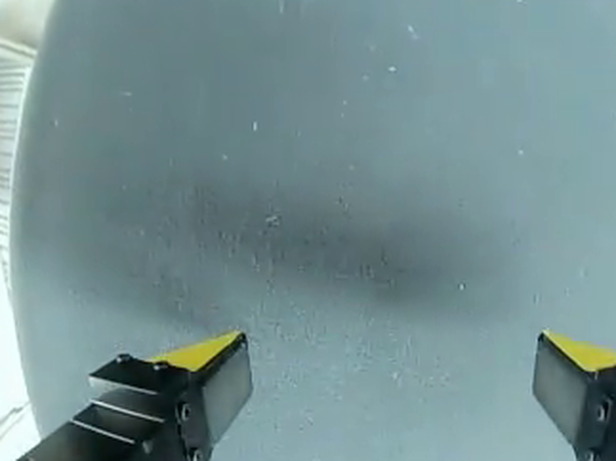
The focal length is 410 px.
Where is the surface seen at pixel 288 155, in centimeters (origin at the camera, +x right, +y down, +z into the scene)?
(-0.7, -2.5, 13.6)

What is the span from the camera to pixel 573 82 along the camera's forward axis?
123mm

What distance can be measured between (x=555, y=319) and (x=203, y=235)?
0.141 m

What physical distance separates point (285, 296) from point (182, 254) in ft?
0.134

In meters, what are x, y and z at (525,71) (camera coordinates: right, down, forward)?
(0.079, -0.059, 0.125)

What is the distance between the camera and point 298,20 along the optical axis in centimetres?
12.9

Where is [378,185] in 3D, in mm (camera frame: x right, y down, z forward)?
(24, -15, 135)

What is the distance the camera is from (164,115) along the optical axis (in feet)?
0.450

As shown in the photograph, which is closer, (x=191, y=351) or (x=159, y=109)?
(x=191, y=351)

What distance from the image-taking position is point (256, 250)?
14.1 cm

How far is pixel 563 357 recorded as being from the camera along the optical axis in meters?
0.078

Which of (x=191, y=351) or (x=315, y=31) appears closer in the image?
(x=191, y=351)

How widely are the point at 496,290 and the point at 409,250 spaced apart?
1.50 inches

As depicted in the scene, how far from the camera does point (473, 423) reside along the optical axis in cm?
14.6

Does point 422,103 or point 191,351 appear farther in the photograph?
point 422,103

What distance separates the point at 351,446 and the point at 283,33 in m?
0.163

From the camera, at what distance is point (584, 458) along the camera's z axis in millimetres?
63

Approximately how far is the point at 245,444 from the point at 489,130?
0.160m

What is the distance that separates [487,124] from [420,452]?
0.452ft

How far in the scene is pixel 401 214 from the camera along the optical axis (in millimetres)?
136

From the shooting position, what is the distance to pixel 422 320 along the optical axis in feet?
0.462
